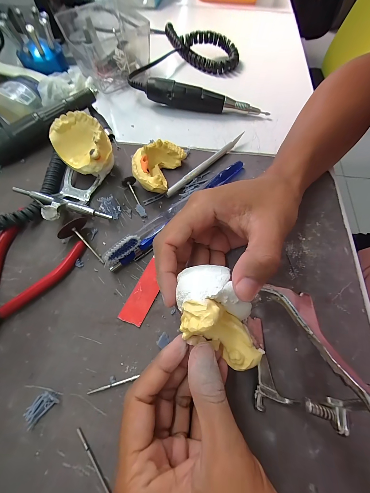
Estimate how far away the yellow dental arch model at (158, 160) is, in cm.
23.0
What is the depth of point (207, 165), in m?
0.240
